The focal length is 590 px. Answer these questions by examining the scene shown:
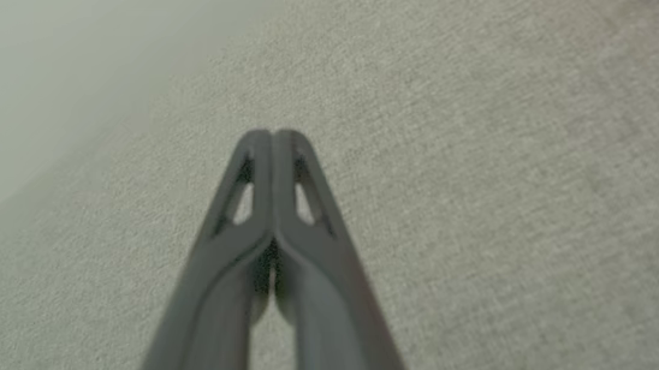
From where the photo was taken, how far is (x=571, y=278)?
0.530 feet

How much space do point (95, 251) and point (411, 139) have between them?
202 millimetres

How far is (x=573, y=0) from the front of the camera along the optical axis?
0.697 ft

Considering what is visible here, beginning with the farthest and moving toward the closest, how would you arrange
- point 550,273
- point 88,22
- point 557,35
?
point 88,22
point 557,35
point 550,273

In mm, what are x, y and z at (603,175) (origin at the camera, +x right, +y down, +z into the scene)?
(76, -3, 170)

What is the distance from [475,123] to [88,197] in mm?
278

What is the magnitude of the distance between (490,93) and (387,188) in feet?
0.162

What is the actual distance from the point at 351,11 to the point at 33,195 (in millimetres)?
326

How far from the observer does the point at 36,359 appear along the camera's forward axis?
301 millimetres

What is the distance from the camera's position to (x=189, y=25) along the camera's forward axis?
737 millimetres

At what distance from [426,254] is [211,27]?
0.617 meters

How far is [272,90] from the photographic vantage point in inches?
12.31

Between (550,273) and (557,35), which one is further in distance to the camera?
(557,35)

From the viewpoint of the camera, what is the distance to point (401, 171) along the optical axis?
8.50 inches

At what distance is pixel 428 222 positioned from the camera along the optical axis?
0.196m

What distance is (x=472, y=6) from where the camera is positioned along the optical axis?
0.247 m

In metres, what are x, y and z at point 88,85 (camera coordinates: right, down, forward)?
(-0.338, -0.139, 0.794)

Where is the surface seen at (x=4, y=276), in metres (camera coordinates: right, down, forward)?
(-0.222, 0.063, 0.395)

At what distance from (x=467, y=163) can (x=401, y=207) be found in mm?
27

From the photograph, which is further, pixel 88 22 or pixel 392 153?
pixel 88 22

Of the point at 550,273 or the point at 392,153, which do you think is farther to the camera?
the point at 392,153

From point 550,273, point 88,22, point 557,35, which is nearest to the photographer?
point 550,273

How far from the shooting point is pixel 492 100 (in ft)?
0.685
